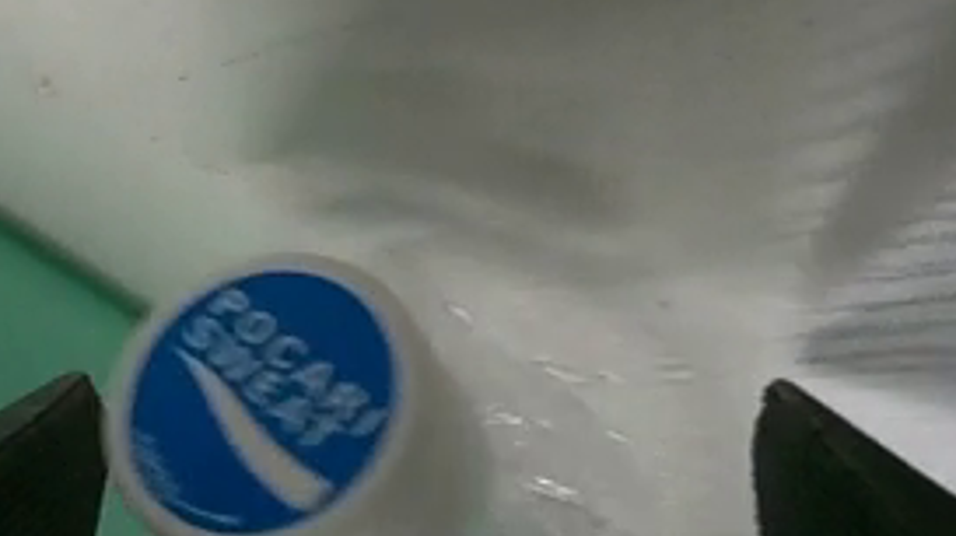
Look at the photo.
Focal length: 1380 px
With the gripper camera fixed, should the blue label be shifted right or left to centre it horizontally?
Right
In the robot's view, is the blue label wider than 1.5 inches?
Nope
